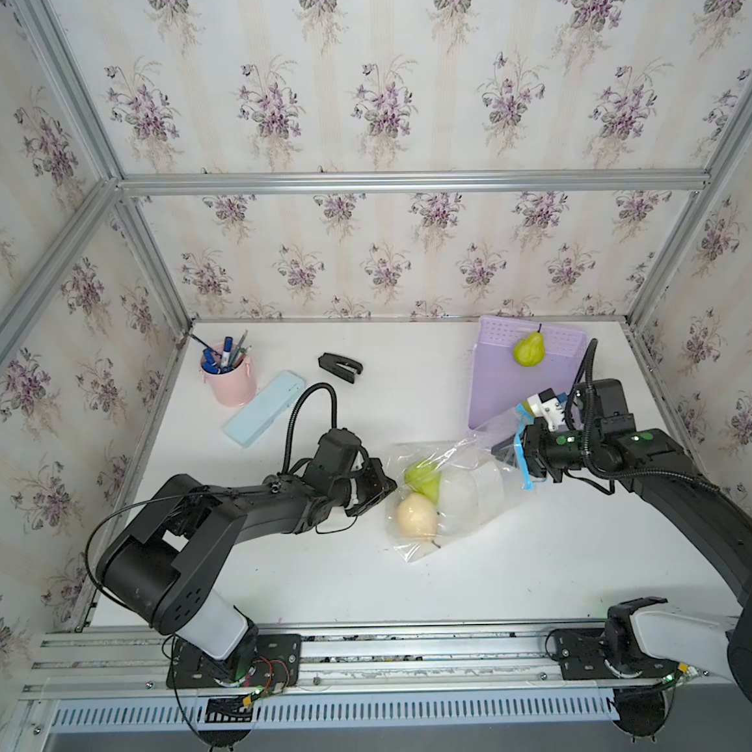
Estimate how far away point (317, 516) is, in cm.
68.9
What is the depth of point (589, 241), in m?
1.11
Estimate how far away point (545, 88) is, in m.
0.87
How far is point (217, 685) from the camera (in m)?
0.72
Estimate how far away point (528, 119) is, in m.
0.91
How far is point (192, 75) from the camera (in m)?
0.83
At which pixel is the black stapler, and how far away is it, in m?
(330, 363), 1.117 m
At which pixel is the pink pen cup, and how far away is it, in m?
(237, 386), 1.028 m
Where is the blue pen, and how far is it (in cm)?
(228, 341), 101.7 cm
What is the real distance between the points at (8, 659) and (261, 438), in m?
0.50
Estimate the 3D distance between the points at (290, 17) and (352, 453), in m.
0.71
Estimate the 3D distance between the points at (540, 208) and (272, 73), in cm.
60.1
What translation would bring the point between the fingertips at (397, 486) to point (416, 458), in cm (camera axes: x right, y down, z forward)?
3.7, -5.4, -0.3
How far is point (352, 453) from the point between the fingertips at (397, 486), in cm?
19.6
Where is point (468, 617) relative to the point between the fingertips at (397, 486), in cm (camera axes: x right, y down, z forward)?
11.9, 18.9, -11.3
